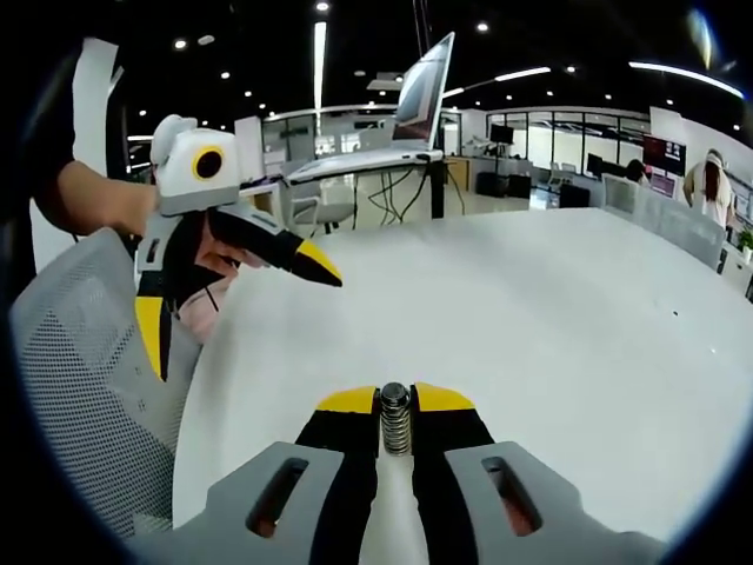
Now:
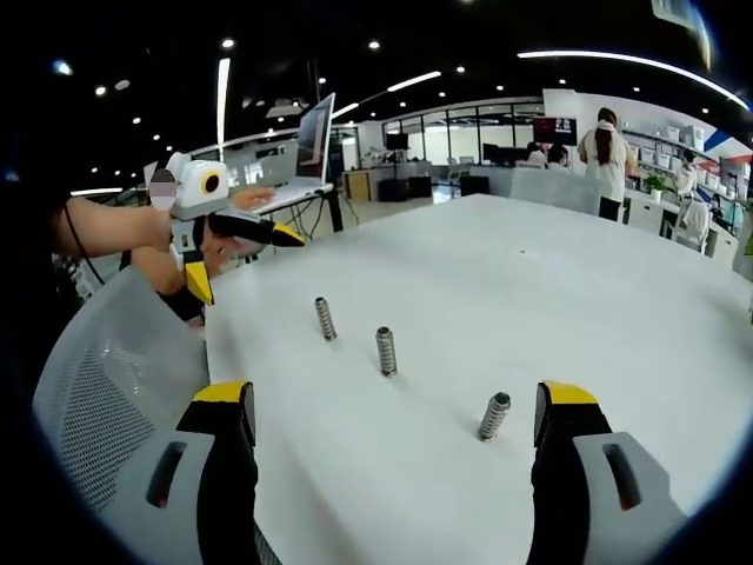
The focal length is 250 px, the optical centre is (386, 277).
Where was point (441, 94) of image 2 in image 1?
[549, 93]
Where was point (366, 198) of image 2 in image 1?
[464, 187]
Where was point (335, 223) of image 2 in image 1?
[435, 206]
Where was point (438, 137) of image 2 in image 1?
[541, 138]
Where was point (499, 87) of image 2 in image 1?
[607, 96]
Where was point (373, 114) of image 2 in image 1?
[478, 103]
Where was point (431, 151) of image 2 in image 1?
[533, 151]
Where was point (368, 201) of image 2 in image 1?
[466, 191]
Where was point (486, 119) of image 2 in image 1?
[590, 129]
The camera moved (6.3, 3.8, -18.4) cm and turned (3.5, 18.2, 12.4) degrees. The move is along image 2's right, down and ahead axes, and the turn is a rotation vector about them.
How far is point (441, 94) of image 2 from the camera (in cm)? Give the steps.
Same point in image 1: (549, 93)
Lens distortion: too large to triangulate
Depth by eye: about 460.7 cm
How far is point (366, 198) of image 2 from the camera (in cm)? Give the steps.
Same point in image 1: (464, 187)
Lens distortion: small
Without the rotation = (464, 187) rotated by (-3.5, -18.2, -12.4) degrees = (364, 201)
Parallax in y = 201 - 198 = 3 px, too small to triangulate
Depth by eye: about 495.7 cm
